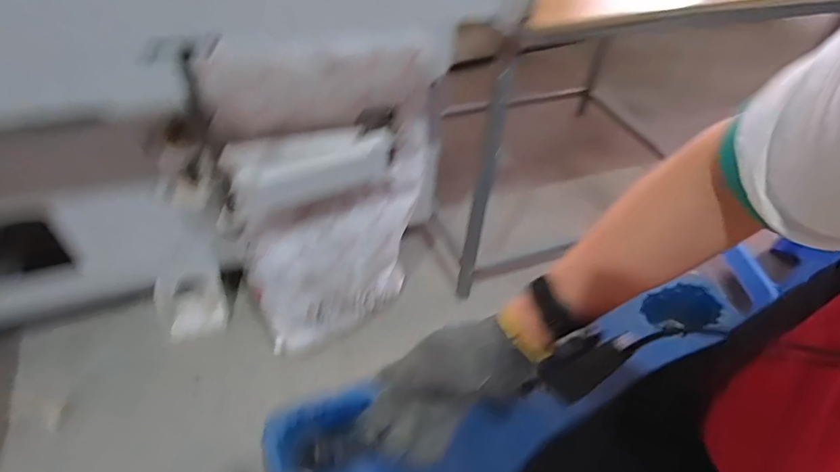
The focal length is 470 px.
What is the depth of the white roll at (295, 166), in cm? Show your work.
Opposite edges: (219, 168), (393, 136)
Real size ~ 37.5 cm
Size in the image = sqrt((393 - 219)**2 + (168 - 136)**2) = 177 px
Distance = focal length * real size / size in the image = 470 * 37.5 / 177 = 99.6 cm
